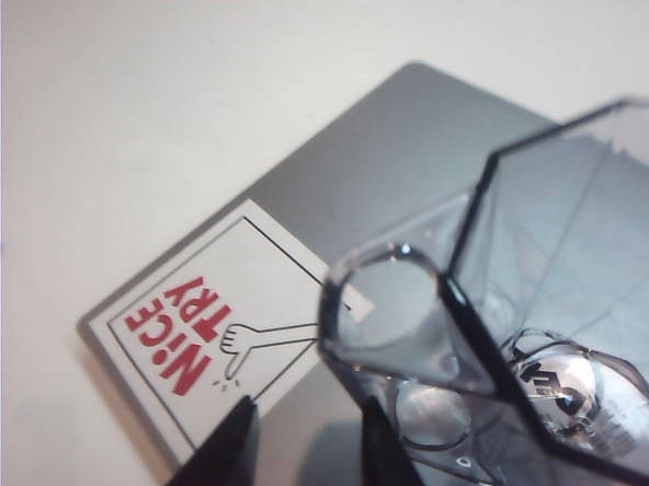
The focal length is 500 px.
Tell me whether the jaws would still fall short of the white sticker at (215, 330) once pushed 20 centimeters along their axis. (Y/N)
N

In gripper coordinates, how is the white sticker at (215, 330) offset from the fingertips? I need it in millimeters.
Left 52 millimeters / down 67 millimeters / forward 92 millimeters

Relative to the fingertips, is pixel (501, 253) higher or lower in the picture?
Higher

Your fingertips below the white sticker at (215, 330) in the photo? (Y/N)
Y

